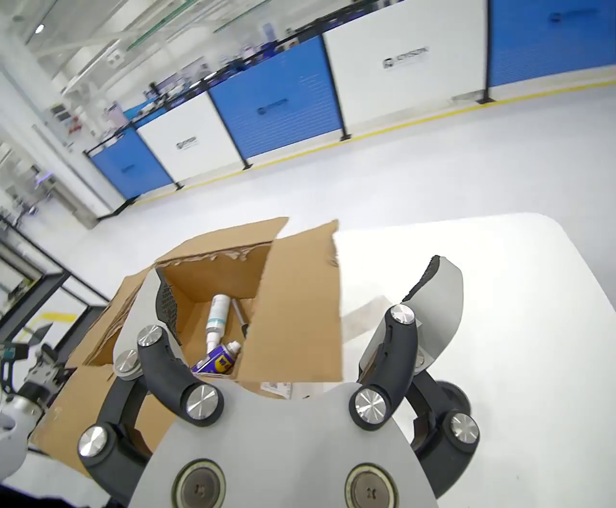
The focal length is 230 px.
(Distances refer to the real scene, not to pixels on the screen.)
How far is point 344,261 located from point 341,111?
255.7cm

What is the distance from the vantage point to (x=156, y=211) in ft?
10.94

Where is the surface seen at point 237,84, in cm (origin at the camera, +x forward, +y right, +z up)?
(256.1, -63.7, 184.3)

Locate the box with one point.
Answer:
[299, 313]

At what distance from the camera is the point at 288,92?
2516mm

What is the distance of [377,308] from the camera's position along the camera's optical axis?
42.5 centimetres

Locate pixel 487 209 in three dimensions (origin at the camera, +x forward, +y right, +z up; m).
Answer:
(1.266, 1.126, 0.221)

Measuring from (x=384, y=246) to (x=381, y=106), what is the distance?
8.268 ft

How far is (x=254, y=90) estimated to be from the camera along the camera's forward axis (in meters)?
2.57

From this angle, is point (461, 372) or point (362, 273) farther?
point (362, 273)

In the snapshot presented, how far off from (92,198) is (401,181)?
4846 mm

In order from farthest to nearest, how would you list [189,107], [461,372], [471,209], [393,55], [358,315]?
[189,107], [393,55], [471,209], [358,315], [461,372]

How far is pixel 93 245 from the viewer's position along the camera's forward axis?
10.736 feet

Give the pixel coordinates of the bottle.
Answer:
[218, 315]

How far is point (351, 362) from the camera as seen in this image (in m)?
0.37

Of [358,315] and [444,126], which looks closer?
[358,315]

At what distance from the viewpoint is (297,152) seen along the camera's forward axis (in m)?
2.99

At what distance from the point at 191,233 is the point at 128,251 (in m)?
0.92

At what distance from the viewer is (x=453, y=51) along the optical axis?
6.306 feet
